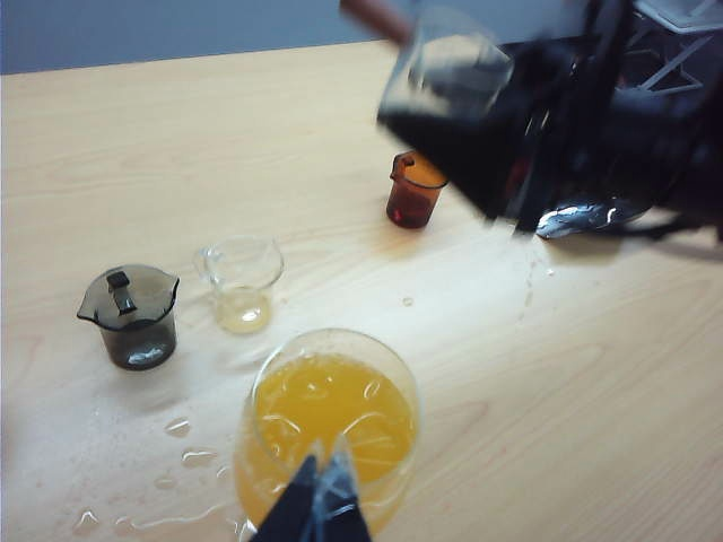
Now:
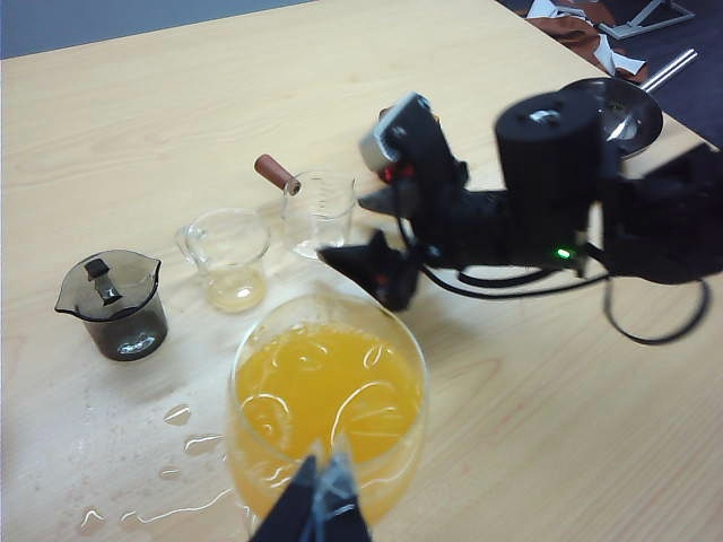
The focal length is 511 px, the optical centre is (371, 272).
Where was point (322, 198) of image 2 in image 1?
[335, 232]
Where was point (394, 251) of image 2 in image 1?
moved
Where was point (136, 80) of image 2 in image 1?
[168, 103]
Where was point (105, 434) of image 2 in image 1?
[108, 439]
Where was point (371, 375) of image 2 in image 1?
[369, 406]
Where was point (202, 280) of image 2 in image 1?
[213, 300]
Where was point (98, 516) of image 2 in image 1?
[94, 518]
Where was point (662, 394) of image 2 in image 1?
[639, 452]
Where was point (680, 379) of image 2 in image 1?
[657, 439]
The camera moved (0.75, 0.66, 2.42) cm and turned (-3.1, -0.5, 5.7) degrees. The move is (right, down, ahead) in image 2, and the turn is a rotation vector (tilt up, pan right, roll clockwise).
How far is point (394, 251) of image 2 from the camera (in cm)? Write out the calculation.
Match in image 1: it moved, so can't triangulate
Depth ~ 37.9 cm
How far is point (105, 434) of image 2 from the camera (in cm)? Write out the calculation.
Match in image 1: (108, 439)
Lens distortion: small
With the camera's turn undone = (108, 439) rotated by (3.1, 0.5, -5.7) degrees = (134, 433)
Parallax in x = 134 - 105 = 29 px
Pixels from centre = 134 - 371 = -237 px
Depth = (focal length * move right - pixels from centre * move ahead) / parallax = (511 * 0.75 - (-237) * 2.42) / 29 = (383.25 - (-573.54)) / 29 = 956.79 / 29 = 33.0 cm
